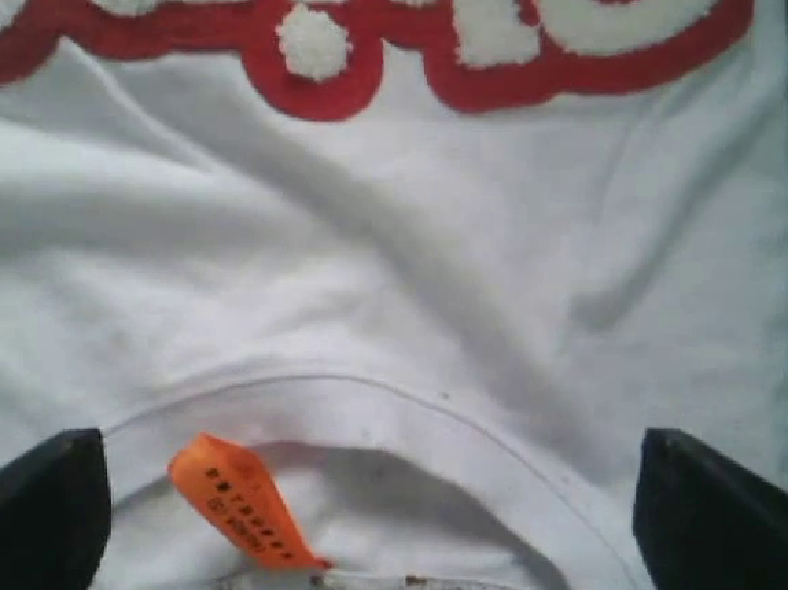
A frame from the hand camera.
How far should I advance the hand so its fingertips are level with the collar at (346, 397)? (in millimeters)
~61 millimeters
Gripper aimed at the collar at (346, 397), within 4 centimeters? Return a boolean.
true
